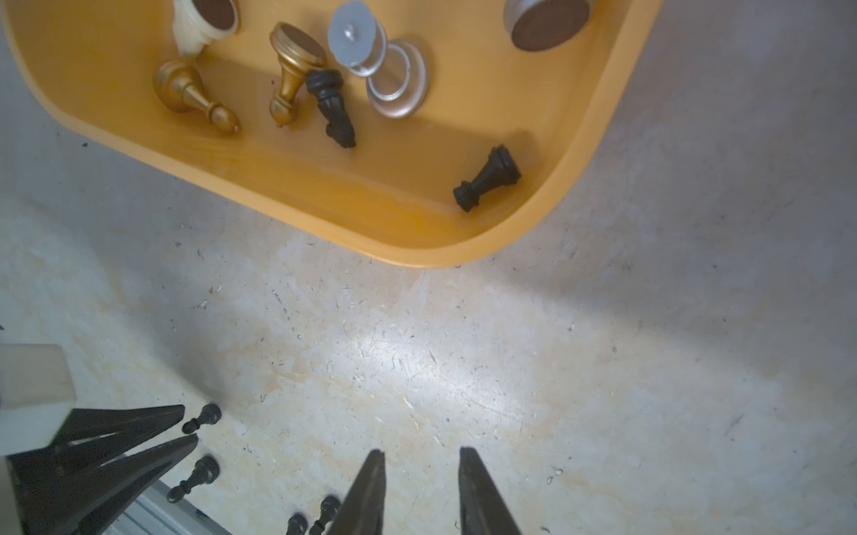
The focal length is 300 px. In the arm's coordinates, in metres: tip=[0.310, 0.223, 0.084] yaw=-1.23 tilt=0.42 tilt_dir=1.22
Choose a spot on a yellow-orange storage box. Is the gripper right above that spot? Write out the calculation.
Yellow-orange storage box: pixel (418, 250)
Spot straight below the gripper: (468, 353)
Gap right in the picture ≈ -0.005 m
Gap up in the picture ≈ 0.058 m
Picture right, in the arm's axes = (cos(yaw), sin(yaw)) = (cos(-1.23), sin(-1.23)) = (0.334, -0.942)
Picture up, in the arm's axes = (-sin(yaw), cos(yaw)) = (0.942, 0.334)
Move = gap right × picture right + gap up × picture up = -0.005 × (0.334, -0.942) + 0.058 × (0.942, 0.334) = (0.053, 0.024) m
New position = tip + move = (0.310, 0.223) + (0.053, 0.024) = (0.363, 0.247) m
Length of the move = √(0.053² + 0.024²) = 0.058 m
Lined up (within 0.02 m)? 0.058 ≥ 0.02, so no
